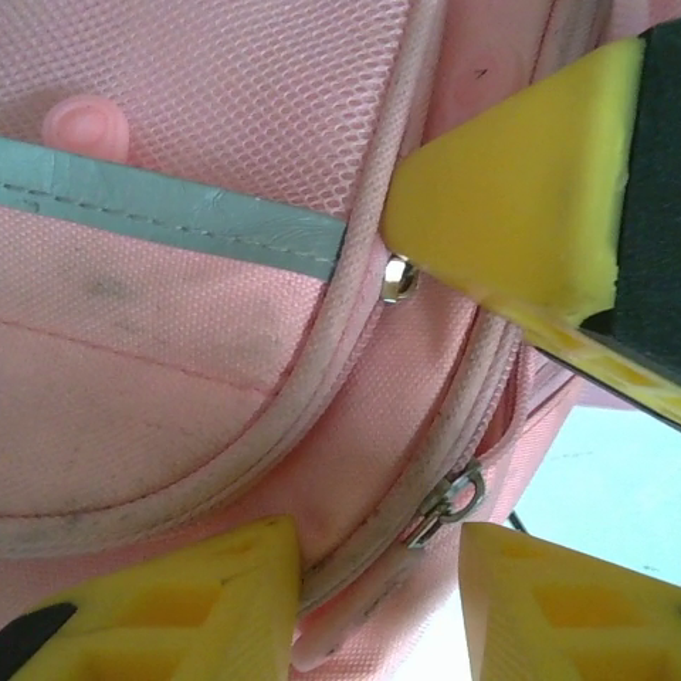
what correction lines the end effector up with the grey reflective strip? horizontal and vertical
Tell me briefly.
Approximately 0.039 metres left and 0.054 metres up.
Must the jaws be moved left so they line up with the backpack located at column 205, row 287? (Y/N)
Y
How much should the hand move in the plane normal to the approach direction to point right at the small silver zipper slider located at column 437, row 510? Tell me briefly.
Move 0.010 metres right and 0.005 metres up.
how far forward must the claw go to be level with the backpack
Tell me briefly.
Estimated 0.012 metres.
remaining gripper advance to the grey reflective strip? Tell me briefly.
The grey reflective strip: 0.017 metres.
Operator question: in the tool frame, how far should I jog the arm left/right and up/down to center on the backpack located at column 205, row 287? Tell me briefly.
It's 0.027 metres left and 0.042 metres up.
